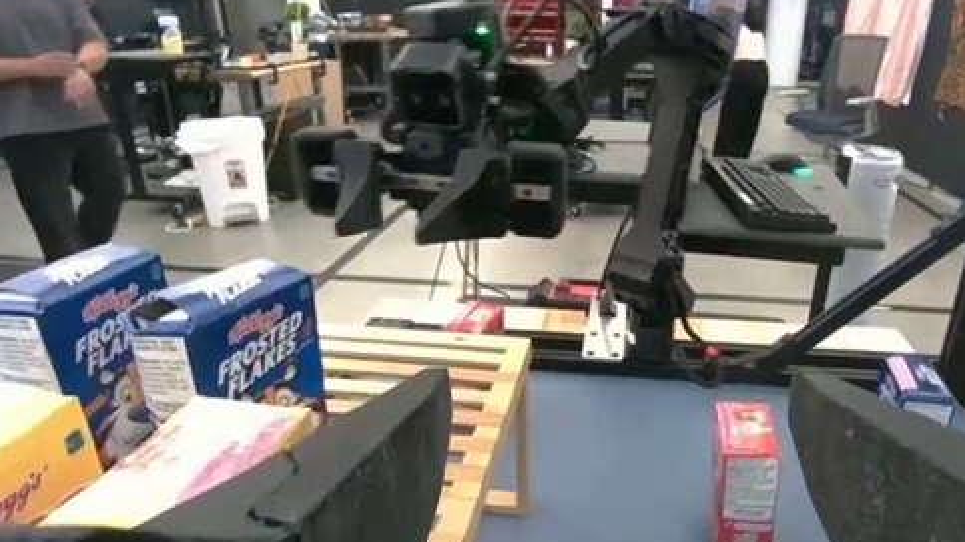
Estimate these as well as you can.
the red box at pixel (746, 449) relative to the jaws, all three axes please
Right 12.0 centimeters, down 21.5 centimeters, forward 29.9 centimeters
the yellow box at pixel (6, 443) relative to the jaws, all three axes please
Left 17.7 centimeters, down 5.5 centimeters, forward 6.7 centimeters
Robot self-check: advance 30 centimeters in gripper direction; still short of the blue cereal box at pixel (224, 327)? (Y/N)
N
